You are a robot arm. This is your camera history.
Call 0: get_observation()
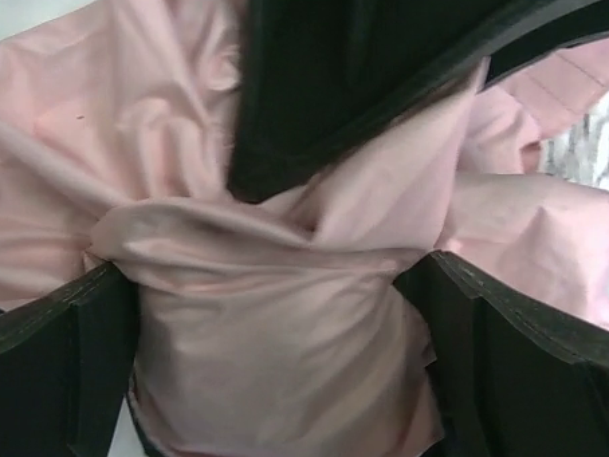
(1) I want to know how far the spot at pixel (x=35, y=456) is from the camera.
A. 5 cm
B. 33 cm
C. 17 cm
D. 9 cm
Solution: D
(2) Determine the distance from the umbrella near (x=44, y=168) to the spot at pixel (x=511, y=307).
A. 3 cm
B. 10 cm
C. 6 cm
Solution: B
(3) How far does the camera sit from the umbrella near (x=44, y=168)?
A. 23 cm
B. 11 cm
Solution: B
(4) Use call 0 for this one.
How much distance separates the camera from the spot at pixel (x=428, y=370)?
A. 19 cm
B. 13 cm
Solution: B
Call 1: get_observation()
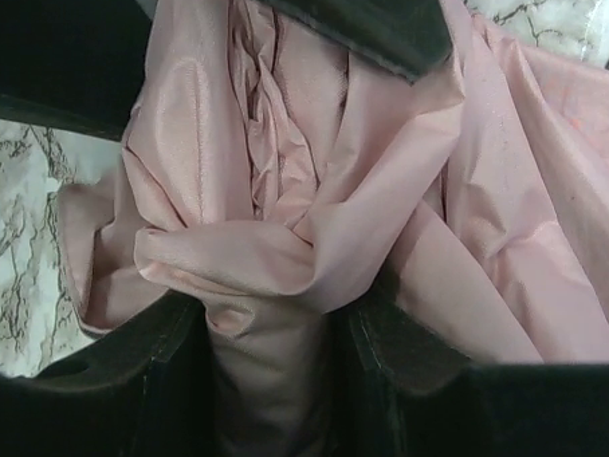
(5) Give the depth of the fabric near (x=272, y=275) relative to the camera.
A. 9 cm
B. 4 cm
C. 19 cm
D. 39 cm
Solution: A
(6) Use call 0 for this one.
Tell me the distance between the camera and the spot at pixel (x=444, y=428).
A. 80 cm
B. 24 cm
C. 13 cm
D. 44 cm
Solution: C
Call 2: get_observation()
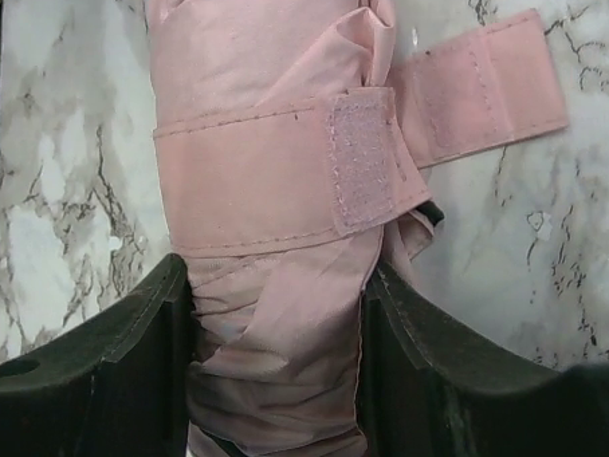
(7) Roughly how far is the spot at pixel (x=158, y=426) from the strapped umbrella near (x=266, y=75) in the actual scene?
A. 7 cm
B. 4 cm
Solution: A
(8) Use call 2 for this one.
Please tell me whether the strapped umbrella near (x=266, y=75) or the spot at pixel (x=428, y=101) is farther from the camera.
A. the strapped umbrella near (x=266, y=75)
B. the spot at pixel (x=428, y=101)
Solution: B
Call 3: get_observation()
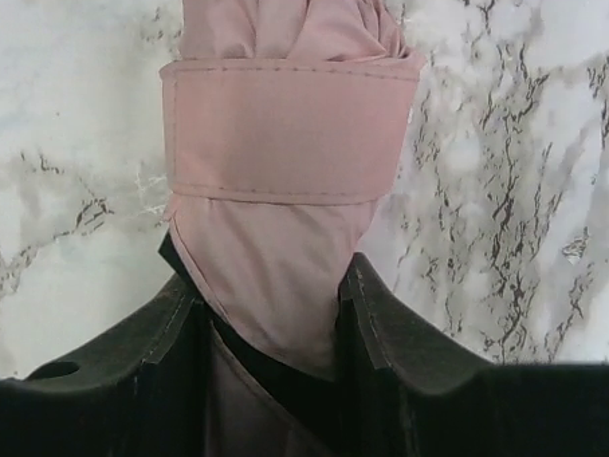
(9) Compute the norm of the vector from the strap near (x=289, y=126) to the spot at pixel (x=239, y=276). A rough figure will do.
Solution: 3 cm
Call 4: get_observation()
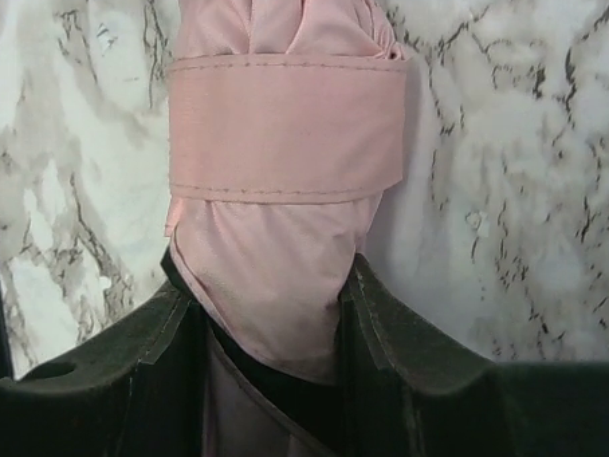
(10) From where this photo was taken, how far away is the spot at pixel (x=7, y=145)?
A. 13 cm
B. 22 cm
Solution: B
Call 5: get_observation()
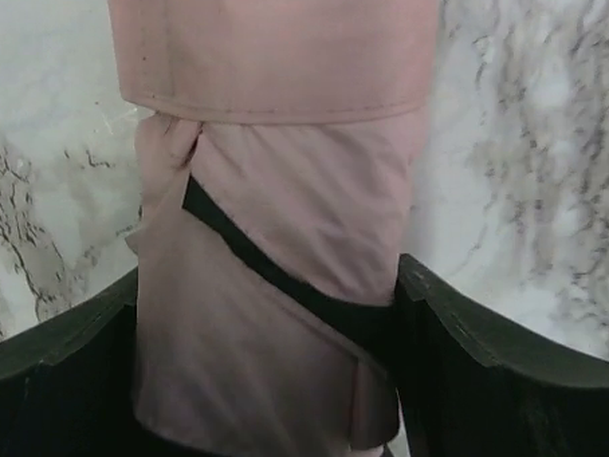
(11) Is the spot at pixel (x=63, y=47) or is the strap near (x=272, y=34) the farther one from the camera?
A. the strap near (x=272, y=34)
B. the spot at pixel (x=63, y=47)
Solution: B
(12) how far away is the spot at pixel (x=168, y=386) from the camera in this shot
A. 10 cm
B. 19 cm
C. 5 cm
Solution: A
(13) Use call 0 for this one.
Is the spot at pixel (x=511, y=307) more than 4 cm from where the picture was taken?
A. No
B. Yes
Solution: B
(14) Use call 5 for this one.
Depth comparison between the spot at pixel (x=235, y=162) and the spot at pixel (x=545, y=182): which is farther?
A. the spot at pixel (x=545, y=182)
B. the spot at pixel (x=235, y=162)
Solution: A
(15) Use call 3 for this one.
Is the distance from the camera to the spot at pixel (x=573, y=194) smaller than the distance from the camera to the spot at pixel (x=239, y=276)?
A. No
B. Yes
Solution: A
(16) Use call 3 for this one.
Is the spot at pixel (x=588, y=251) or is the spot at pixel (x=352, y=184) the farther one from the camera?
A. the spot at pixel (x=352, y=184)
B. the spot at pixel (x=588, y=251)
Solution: B
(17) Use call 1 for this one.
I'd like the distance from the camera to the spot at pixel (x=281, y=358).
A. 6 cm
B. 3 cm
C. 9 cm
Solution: C
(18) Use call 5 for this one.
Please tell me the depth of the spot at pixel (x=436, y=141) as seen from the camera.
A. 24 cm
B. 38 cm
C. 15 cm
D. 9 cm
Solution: C
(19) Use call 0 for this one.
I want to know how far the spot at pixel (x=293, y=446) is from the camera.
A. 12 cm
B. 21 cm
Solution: A
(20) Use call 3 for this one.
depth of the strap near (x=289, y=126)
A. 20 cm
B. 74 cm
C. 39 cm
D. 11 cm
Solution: D
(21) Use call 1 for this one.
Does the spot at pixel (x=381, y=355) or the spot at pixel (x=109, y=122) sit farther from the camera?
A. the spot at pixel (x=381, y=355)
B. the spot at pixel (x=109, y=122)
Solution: B
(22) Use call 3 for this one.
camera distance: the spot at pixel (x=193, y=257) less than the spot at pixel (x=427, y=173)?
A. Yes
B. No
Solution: A
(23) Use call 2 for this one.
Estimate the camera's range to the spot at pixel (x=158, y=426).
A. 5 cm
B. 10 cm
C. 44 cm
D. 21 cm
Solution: B
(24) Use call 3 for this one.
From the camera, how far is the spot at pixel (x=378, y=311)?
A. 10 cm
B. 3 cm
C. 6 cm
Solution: A
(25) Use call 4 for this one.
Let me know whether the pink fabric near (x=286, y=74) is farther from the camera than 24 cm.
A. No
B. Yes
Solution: A
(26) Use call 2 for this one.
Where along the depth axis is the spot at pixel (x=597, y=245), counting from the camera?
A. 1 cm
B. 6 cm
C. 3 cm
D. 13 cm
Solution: D
